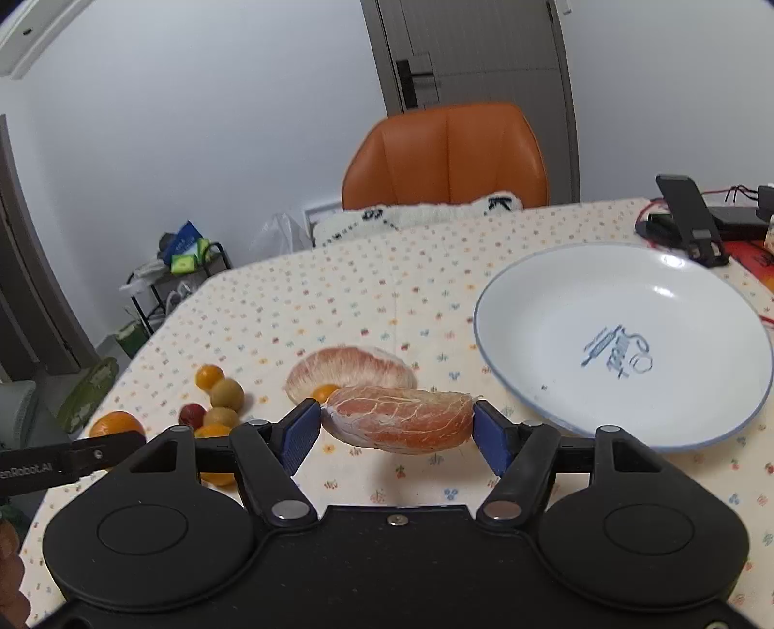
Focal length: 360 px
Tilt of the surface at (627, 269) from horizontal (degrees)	46°
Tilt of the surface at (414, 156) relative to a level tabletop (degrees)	73°
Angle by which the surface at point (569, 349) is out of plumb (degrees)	88°
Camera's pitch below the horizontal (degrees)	32°
